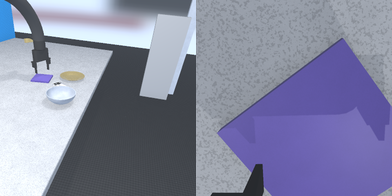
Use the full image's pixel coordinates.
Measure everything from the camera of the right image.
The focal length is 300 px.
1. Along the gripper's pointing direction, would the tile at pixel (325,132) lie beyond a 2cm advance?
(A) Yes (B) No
(A)
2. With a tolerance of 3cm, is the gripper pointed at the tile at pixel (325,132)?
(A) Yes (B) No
(A)
